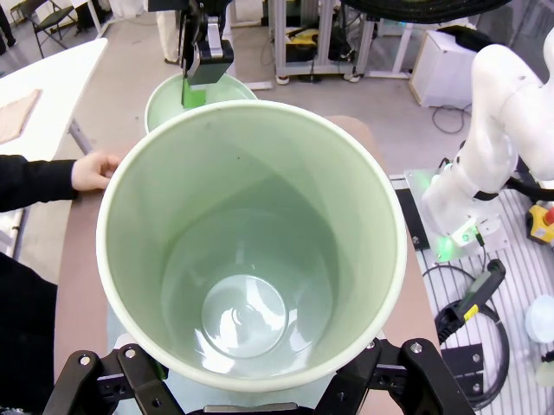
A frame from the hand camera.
point (x=447, y=230) z distance from camera	608 millimetres
range delta point (x=493, y=68) minus point (x=169, y=91)	90 millimetres
estimated depth of point (x=454, y=35)	1566 millimetres
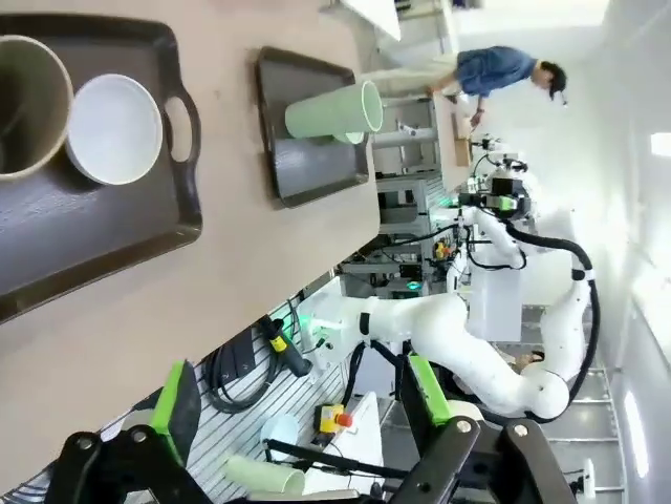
point (x=588, y=80) z distance from camera	3441 millimetres
range delta point (x=586, y=110) minus point (x=418, y=250)	1130 millimetres
estimated depth of point (x=501, y=278)	2411 millimetres
